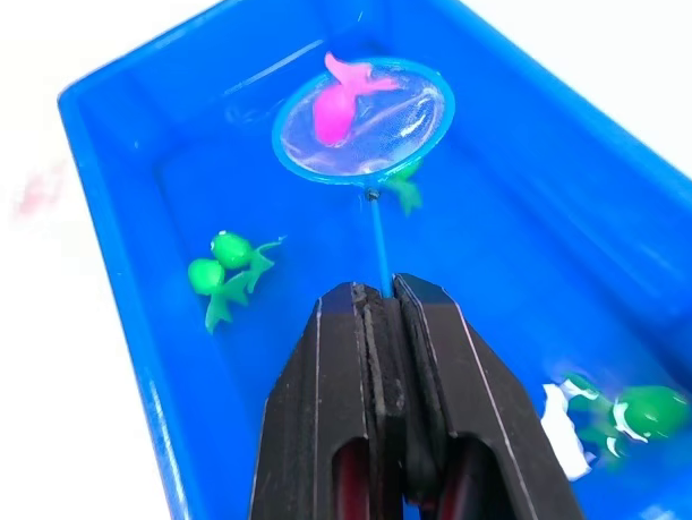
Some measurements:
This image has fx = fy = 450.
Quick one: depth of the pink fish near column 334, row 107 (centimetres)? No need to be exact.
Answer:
~18 centimeters.
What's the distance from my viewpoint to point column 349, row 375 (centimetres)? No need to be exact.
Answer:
~6 centimeters.
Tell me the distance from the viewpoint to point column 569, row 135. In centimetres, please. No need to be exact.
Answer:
~17 centimeters.
